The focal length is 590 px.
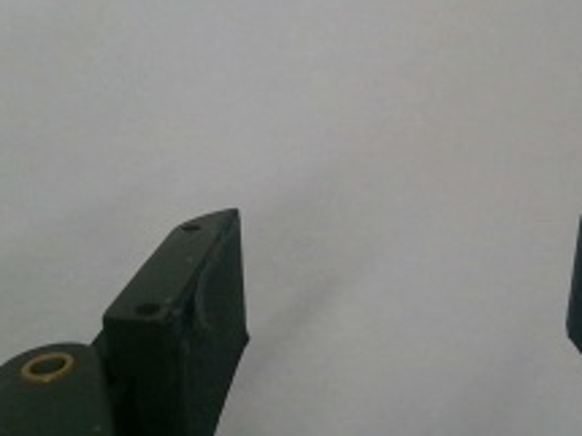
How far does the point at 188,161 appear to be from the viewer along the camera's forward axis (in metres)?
0.17

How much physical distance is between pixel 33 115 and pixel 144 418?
111 mm

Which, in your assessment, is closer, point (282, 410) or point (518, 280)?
point (282, 410)

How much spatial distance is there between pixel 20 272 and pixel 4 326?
0.043 ft

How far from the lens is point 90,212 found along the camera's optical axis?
6.01 inches

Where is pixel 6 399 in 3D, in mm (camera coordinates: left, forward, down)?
(31, 66, 20)

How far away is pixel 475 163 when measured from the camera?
193 mm

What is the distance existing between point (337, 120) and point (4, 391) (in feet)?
0.45

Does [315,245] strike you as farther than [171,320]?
Yes

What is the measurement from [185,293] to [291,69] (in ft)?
0.41

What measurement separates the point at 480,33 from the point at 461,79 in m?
0.03

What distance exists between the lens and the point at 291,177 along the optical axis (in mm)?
172

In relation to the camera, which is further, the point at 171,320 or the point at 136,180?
the point at 136,180

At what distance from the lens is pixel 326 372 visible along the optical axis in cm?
15.0

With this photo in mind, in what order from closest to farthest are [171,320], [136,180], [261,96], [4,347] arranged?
[171,320] → [4,347] → [136,180] → [261,96]

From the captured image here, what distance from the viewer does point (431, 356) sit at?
160 millimetres

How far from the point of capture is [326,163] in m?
0.18

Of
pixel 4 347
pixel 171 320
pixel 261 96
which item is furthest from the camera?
pixel 261 96

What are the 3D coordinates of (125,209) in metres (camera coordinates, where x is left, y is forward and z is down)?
(0.042, 0.155, -0.002)

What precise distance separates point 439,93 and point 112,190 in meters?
0.11

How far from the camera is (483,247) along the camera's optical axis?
18.0 centimetres

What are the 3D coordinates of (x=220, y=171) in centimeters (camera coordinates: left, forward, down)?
(1.9, 16.7, -1.3)

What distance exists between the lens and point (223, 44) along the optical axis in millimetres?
185
